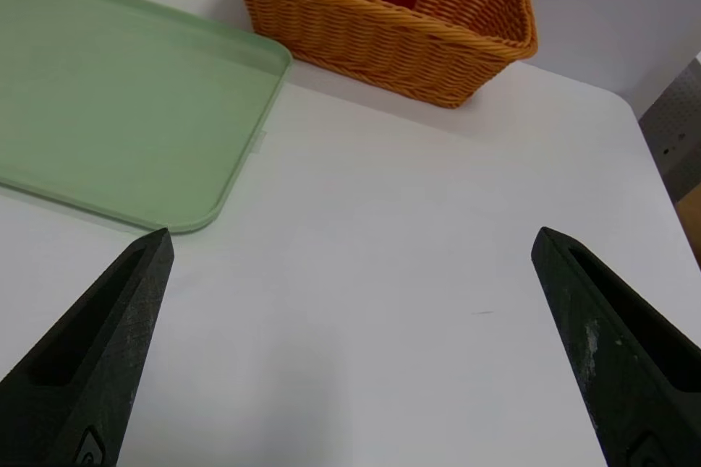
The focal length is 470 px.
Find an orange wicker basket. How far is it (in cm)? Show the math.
Location: (427, 51)
Edges: (293, 53), (533, 53)
Apparent size = 533 - 293 = 240 px
True size ≈ 22.2 cm
Depth = focal length × true size / apparent size = 470 × 22.2 / 240 = 43.5 cm
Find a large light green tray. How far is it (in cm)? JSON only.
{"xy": [92, 102], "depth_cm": 37.1}
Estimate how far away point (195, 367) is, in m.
0.26
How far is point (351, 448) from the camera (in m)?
0.25
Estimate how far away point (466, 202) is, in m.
0.40
